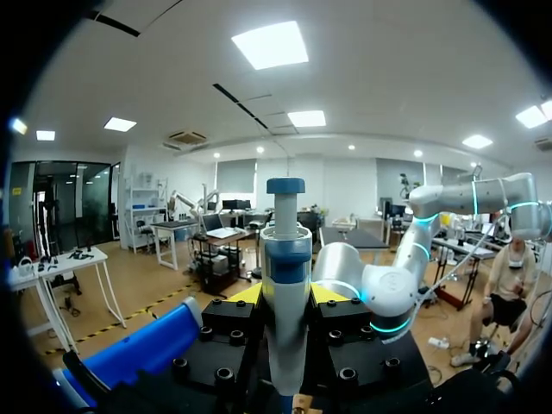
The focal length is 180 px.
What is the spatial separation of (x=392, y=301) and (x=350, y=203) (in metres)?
5.104

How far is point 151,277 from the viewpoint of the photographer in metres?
2.178

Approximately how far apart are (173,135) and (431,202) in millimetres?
4381

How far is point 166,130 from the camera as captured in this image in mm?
2854

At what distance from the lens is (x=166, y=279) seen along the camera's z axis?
222.5cm

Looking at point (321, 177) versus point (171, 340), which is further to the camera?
point (321, 177)

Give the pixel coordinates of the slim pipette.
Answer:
[285, 260]

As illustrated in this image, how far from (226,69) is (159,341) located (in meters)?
2.222

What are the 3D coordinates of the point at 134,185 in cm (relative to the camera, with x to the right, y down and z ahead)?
(-363.0, -71.7, 326.1)

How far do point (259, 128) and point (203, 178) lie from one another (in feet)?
10.949

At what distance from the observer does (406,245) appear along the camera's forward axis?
405 millimetres

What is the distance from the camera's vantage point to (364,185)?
4901mm

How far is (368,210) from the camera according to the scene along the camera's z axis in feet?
16.155

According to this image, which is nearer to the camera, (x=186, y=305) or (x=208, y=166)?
(x=186, y=305)

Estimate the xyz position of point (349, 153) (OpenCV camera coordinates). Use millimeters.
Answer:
(1786, -1719, 4611)

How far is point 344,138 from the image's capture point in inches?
135.70

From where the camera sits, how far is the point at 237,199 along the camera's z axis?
588.4 cm

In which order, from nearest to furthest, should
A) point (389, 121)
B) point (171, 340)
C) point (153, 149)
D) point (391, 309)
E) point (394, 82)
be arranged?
point (171, 340), point (391, 309), point (394, 82), point (389, 121), point (153, 149)
